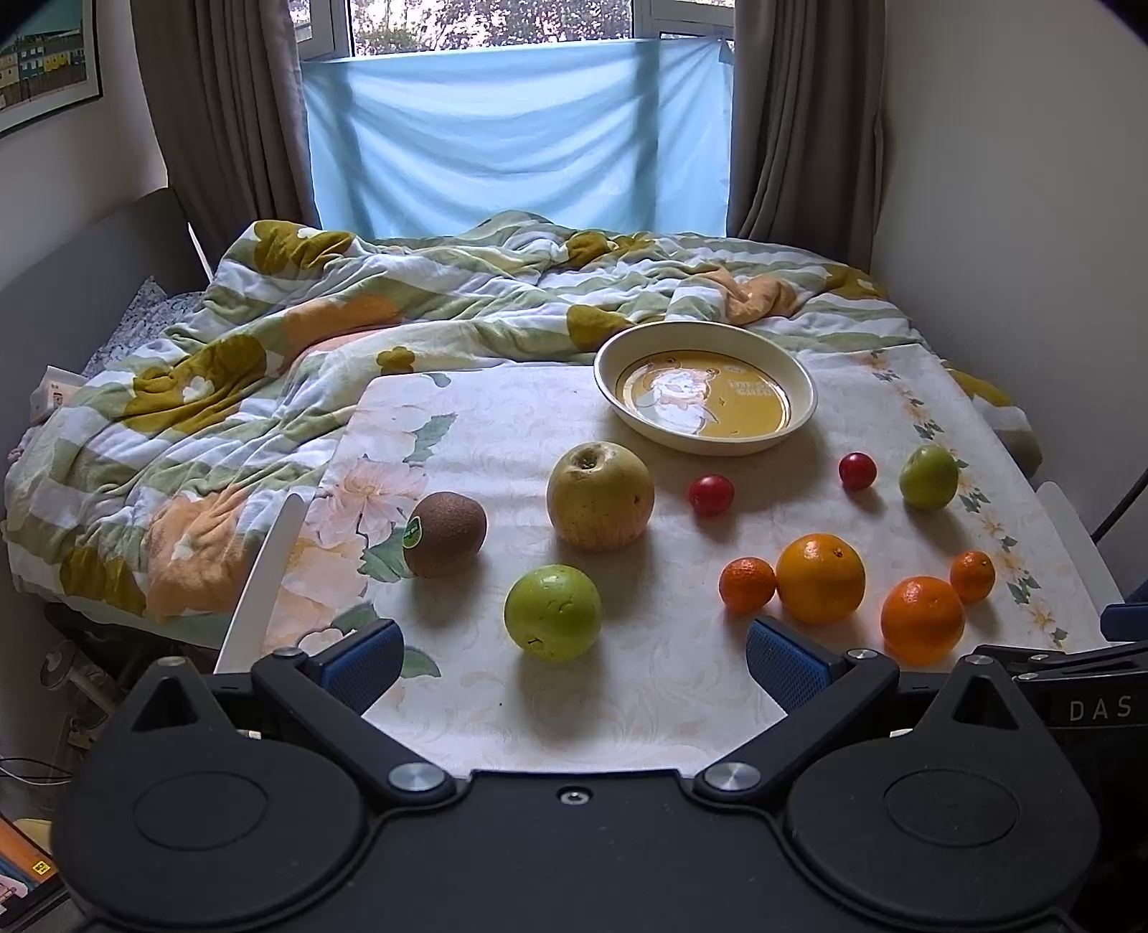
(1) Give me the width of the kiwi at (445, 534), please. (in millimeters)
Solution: About 48 mm
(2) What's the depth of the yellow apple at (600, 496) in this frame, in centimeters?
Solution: About 31.8 cm
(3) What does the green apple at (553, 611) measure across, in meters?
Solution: About 0.051 m
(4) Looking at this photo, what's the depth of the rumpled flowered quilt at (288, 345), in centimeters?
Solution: About 87.4 cm
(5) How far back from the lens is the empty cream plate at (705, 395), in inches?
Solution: About 18.2 in
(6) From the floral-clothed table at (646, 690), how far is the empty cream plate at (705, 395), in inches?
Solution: About 11.0 in
